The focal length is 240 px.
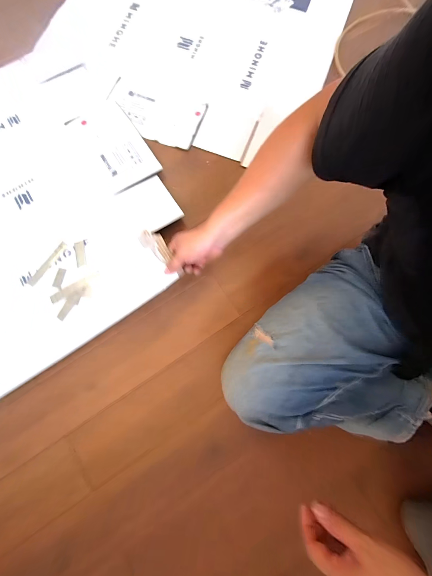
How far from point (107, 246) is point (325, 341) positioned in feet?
1.593

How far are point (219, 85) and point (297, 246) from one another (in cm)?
50.8

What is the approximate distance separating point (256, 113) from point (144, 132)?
12.31 inches

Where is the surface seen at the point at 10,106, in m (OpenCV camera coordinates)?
(-0.556, -0.489, 0.646)

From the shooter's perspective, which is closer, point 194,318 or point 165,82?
point 194,318

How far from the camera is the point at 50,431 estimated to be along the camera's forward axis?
1.672ft

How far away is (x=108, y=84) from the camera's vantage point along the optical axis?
0.663 m

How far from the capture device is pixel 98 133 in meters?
0.631

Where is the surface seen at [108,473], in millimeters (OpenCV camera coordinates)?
(-224, 386, 499)

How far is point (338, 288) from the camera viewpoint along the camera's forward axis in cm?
43.1

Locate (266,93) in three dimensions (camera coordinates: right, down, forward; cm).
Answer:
(14.3, -55.1, 67.8)

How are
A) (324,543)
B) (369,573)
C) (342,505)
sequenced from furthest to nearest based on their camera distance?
(342,505) > (324,543) > (369,573)

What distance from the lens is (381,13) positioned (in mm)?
731

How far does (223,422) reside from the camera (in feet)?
1.672

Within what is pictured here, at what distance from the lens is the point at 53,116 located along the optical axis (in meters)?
0.648

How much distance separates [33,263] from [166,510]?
23.95 inches

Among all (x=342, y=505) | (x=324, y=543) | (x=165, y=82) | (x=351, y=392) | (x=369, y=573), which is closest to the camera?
(x=369, y=573)

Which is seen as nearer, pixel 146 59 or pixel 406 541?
pixel 406 541

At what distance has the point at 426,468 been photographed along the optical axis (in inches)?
20.18

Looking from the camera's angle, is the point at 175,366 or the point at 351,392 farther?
the point at 175,366

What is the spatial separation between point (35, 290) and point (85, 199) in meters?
0.246

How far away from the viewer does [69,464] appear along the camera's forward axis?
505 mm

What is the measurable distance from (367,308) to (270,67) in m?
0.756
